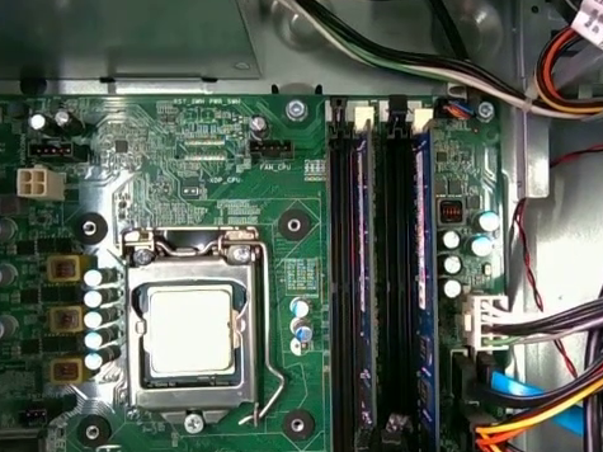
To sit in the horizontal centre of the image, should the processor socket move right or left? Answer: right
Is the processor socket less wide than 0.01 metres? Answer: no
